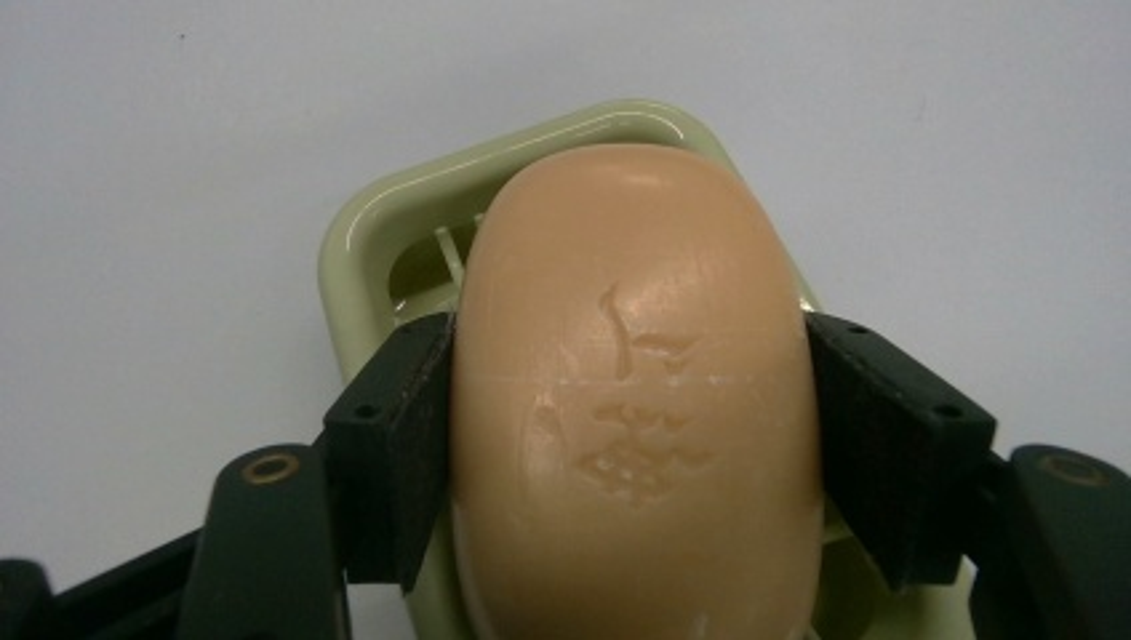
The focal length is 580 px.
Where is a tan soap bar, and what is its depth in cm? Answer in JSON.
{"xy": [638, 452], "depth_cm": 7.1}
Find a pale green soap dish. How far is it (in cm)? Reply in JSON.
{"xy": [401, 230], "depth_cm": 11.7}
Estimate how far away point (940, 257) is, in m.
0.143
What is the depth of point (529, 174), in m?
0.091
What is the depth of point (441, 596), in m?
0.077
